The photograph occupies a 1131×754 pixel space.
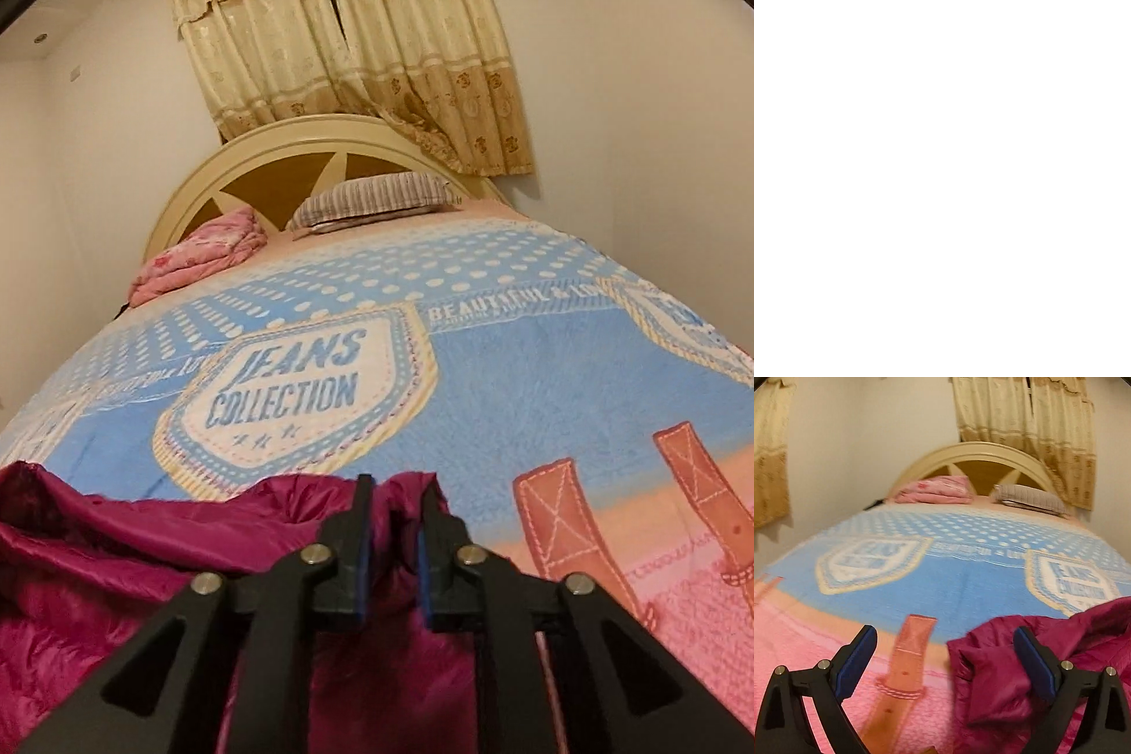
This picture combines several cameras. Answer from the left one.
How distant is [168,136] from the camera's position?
1.216 metres

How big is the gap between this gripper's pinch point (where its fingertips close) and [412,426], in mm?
158

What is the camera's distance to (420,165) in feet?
4.307

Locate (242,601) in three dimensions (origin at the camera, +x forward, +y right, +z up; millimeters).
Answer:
(60, -29, -46)

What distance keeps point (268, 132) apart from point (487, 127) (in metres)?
0.930

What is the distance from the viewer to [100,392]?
1.714 feet

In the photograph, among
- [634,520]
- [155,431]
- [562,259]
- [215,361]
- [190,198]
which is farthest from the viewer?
[190,198]

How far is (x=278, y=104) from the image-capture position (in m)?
1.185

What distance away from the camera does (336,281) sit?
64.3 centimetres

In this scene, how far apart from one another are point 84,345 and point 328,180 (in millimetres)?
1160

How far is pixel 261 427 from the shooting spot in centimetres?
32.3

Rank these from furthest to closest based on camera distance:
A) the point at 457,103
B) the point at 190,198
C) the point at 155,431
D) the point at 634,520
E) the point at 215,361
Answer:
1. the point at 190,198
2. the point at 457,103
3. the point at 215,361
4. the point at 155,431
5. the point at 634,520

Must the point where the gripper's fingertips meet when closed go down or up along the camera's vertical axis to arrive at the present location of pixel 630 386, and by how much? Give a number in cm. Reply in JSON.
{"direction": "up", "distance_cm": 3.7}

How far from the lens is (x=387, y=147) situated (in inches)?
50.31

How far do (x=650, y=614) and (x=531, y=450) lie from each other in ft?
0.464

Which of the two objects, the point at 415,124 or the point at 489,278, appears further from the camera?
the point at 415,124

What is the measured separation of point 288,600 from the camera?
0.184 ft

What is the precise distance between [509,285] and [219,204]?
1.447m

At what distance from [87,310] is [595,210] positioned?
9.433ft

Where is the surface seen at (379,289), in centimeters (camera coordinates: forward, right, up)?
(55.8, 0.4, 13.8)

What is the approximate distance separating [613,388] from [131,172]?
2097mm

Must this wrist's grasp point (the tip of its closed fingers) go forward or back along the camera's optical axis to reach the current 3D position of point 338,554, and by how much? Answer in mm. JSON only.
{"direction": "back", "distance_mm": 55}

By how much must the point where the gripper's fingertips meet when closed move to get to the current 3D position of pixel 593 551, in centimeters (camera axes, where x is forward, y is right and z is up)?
(2.7, 11.4, -5.2)

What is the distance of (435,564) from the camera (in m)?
0.070

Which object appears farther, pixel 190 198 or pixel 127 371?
pixel 190 198

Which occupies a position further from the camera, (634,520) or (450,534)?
(634,520)

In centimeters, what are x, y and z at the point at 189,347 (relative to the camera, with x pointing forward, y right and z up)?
(55.1, -31.9, 5.2)
